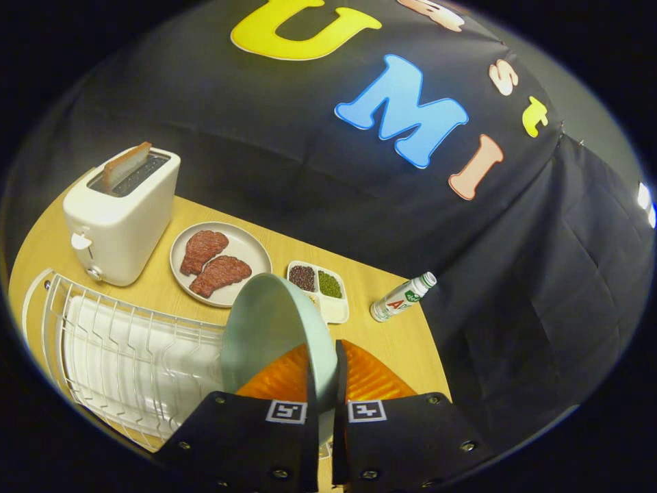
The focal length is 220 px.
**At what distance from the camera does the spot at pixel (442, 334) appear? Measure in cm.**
88.5 cm

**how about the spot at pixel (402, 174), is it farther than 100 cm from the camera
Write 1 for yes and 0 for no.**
0

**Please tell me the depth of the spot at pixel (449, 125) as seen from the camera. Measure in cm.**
48.6 cm

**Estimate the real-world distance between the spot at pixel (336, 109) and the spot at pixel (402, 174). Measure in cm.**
28.7 cm

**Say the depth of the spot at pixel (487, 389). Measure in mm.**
623 mm

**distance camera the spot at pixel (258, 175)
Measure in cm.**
53.6 cm

